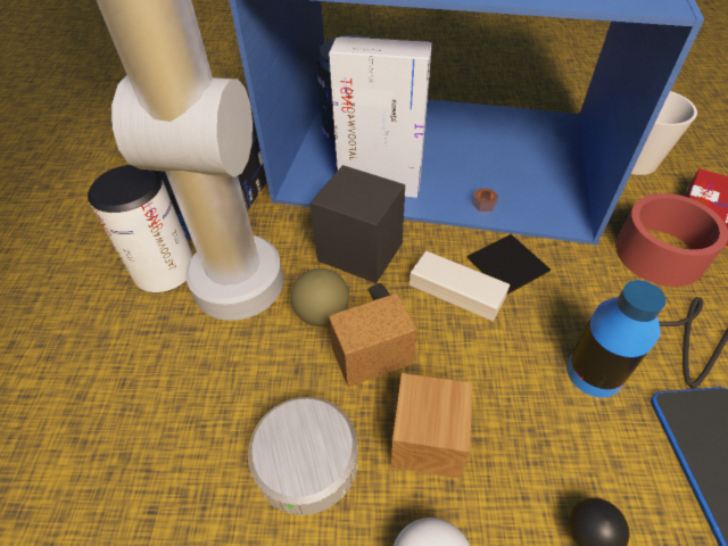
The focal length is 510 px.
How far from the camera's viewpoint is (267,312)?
52.0 cm

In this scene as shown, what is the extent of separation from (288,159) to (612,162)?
14.86 inches

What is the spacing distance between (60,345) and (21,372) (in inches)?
1.56

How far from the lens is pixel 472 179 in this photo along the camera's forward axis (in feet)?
2.106

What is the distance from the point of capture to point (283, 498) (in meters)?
0.370

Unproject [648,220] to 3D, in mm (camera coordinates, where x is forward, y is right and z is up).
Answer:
(574, 320, 59)

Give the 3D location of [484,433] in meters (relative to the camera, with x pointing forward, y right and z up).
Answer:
(0.433, 0.102, -0.136)

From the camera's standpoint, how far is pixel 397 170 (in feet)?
1.948

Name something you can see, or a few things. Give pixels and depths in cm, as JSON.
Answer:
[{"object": "ball", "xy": [597, 523], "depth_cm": 35.0}, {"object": "block", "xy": [432, 425], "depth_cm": 38.0}, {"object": "can", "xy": [142, 226], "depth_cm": 46.7}]

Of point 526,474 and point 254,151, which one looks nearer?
point 526,474

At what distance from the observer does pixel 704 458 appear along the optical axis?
1.337ft

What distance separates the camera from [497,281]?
0.510 m

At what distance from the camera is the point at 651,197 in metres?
0.551

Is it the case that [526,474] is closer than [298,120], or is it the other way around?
[526,474]

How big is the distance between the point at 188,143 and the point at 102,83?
58.7cm

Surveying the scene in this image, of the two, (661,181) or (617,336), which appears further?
(661,181)

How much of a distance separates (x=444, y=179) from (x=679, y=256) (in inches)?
10.72

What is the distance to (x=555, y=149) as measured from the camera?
0.678 metres
